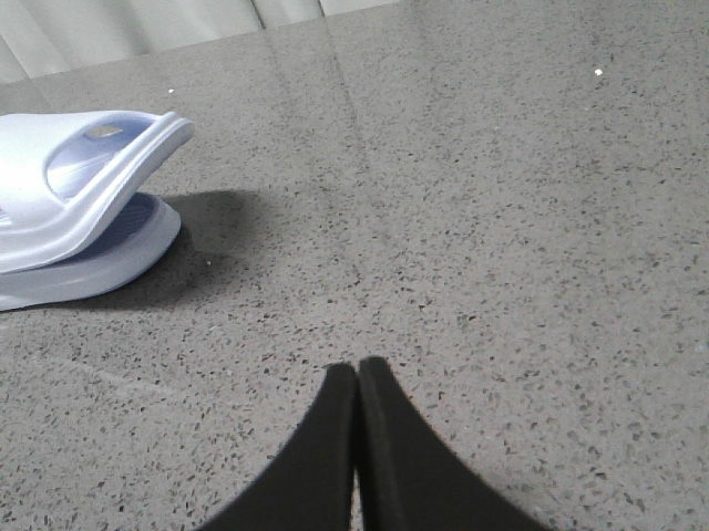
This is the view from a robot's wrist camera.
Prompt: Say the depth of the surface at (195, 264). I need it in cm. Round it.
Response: Depth: 31 centimetres.

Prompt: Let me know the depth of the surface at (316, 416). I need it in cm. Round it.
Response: It's 9 centimetres away.

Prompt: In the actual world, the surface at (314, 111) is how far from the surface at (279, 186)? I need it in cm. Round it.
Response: roughly 10 centimetres

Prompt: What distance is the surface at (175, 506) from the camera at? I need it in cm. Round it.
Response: The camera is 20 centimetres from the surface at (175, 506).

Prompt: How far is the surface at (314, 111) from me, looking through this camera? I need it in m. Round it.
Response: Maybe 0.41 metres.

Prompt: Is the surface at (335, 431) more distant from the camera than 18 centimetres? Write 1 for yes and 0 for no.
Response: 0

